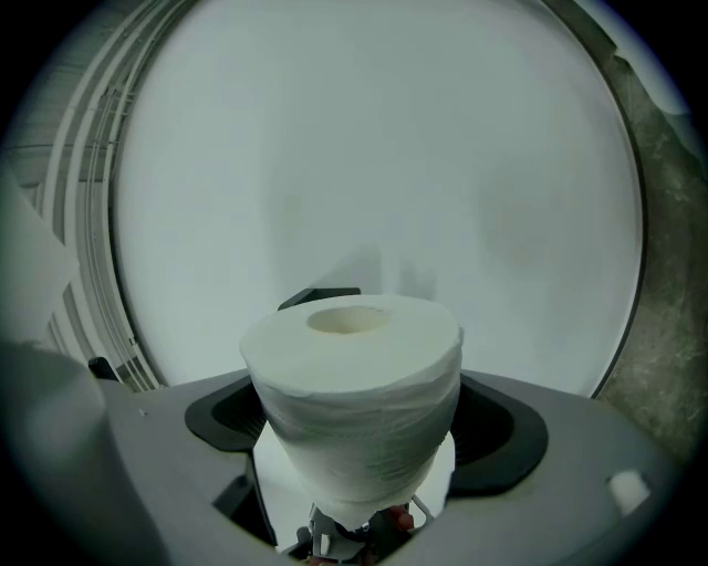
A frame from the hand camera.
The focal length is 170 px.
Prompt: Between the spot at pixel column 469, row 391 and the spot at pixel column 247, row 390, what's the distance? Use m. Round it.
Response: 0.09

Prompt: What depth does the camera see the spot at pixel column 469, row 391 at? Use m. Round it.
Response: 0.05

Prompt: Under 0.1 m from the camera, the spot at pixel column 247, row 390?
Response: yes

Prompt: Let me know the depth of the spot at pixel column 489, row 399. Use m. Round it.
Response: 0.05

